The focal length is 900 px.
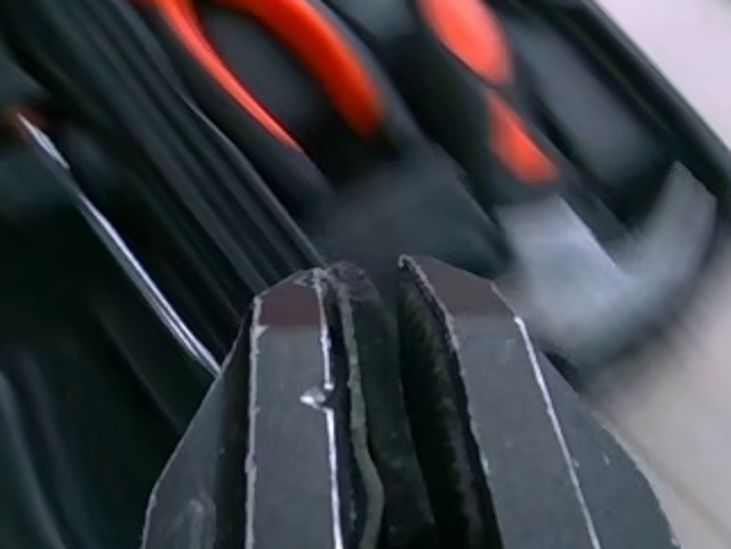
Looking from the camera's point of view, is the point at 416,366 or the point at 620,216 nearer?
the point at 416,366

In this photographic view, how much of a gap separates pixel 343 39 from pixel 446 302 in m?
0.19

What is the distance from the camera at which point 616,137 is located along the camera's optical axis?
0.28 metres

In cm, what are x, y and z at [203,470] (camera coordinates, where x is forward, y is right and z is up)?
(6.4, -1.1, -1.4)

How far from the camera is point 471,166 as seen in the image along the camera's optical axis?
25.1 cm

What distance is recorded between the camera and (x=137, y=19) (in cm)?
24.0

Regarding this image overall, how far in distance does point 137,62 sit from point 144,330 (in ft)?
0.24

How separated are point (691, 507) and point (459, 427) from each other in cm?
21.1

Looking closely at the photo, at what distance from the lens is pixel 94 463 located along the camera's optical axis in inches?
7.77

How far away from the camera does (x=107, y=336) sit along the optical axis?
8.18 inches

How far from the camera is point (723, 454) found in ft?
0.87

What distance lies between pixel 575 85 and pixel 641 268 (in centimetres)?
6.3

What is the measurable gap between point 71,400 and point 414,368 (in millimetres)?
146

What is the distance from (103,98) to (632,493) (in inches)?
7.52

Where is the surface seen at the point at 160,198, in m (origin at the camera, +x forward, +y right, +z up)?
(0.221, -0.052, 0.019)

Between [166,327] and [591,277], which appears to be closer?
[166,327]

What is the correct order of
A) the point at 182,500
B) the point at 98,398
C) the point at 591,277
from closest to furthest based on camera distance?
the point at 182,500
the point at 98,398
the point at 591,277

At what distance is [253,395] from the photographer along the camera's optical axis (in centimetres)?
6.8

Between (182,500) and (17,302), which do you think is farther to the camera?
(17,302)

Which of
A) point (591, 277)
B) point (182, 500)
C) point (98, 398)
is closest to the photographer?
point (182, 500)

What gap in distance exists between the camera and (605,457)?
0.217ft

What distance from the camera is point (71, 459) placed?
0.639 ft

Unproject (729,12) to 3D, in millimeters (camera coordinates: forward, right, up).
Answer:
(357, 142, 103)
